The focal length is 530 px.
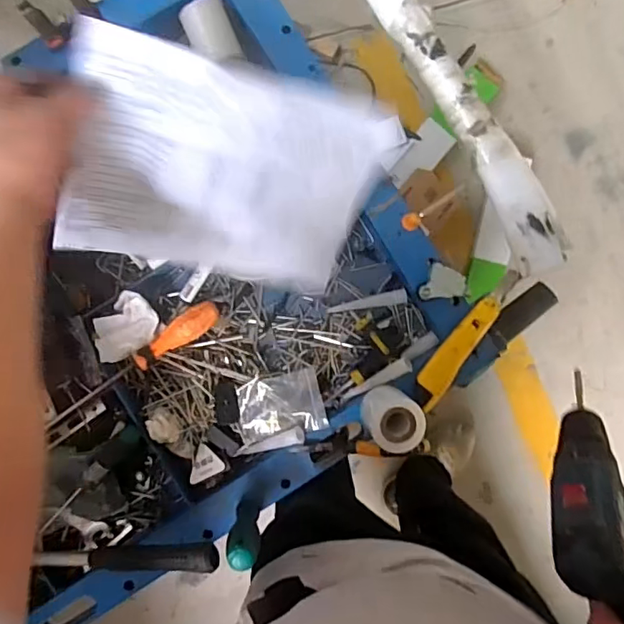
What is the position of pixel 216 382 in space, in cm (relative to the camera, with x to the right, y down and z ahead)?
(-11.0, 8.2, 61.3)

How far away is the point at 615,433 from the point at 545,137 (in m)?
0.83

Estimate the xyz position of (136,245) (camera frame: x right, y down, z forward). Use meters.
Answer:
(-0.181, -0.069, 0.542)

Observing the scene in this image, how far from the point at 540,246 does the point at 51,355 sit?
54.2cm

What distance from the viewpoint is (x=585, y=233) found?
1427 millimetres

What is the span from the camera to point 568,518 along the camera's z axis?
36.7 centimetres

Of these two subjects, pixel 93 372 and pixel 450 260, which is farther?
pixel 450 260

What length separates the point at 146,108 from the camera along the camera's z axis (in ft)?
1.48

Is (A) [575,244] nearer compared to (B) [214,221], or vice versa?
(B) [214,221]

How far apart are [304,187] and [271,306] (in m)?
0.16

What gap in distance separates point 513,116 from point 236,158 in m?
1.17

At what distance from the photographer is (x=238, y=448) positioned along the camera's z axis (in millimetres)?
613

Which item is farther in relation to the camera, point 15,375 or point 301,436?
point 301,436

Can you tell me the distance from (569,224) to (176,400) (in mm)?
1223

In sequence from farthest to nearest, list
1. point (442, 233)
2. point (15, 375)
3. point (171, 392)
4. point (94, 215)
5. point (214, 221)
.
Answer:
point (442, 233), point (171, 392), point (214, 221), point (94, 215), point (15, 375)

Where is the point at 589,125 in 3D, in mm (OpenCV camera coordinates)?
(751, -506, 1413)

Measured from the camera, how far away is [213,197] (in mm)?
527

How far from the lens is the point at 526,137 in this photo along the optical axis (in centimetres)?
142.0

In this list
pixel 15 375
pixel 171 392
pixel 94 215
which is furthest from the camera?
pixel 171 392

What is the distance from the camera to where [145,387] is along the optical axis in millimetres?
624

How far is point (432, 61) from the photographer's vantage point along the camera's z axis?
0.56 meters

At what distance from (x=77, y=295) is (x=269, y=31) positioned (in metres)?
0.38

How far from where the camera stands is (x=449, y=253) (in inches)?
53.32
